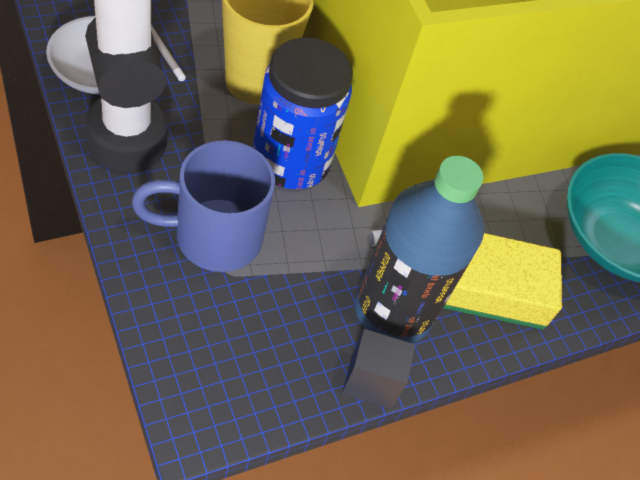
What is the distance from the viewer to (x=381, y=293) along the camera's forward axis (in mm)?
668

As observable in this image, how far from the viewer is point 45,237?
1.719 meters

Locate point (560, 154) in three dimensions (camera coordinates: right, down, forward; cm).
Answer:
(23.0, -8.2, 82.8)

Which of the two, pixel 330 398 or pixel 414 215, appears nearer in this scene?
pixel 414 215

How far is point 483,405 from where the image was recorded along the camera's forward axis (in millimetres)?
1692

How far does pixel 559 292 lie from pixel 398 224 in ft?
0.621

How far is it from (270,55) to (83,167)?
0.629 ft

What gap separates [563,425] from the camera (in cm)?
169.7

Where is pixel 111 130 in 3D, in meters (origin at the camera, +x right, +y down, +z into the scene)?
(-0.178, -0.094, 0.740)

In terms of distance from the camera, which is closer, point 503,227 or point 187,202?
point 187,202

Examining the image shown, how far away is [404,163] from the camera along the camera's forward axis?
2.457 ft

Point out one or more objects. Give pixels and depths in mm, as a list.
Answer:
- jar (303, 110): 695 mm
- bottle (422, 252): 606 mm

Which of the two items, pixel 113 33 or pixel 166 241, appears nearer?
pixel 113 33

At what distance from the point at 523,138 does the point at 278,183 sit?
22.4 centimetres

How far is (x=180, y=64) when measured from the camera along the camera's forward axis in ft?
2.771

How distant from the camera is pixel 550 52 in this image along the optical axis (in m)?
0.682

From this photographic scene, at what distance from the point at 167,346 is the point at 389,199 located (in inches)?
9.71

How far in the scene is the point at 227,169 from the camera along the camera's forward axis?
2.374 ft
